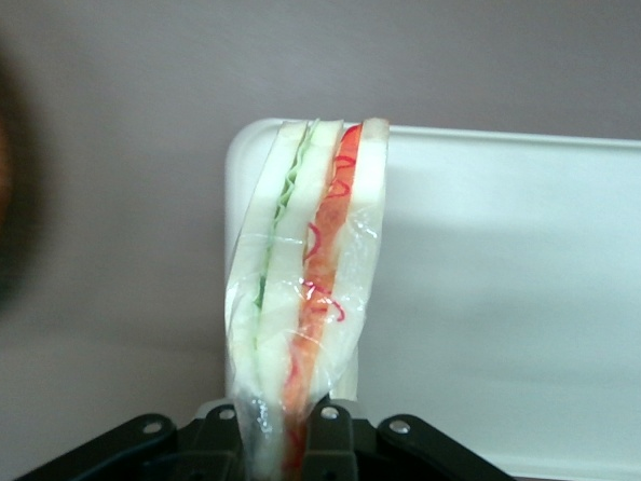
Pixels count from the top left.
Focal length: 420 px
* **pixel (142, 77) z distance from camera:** 292 mm
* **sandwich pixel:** (310, 286)
